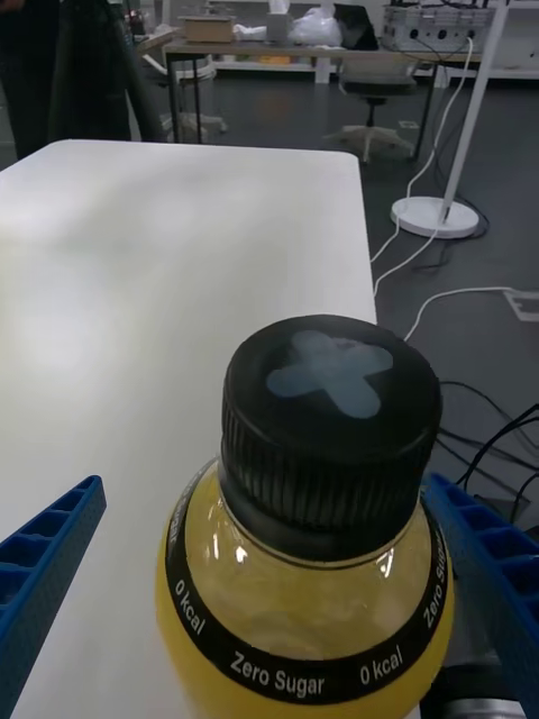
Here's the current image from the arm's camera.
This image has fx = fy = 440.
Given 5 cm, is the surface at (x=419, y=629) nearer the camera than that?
nope

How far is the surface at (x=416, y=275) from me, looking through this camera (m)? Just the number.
1.962

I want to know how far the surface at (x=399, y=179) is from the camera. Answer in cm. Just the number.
290.5

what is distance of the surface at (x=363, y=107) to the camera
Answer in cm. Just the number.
416.6

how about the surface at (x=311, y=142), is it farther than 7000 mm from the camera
nope

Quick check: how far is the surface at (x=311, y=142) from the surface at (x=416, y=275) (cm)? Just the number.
193.7

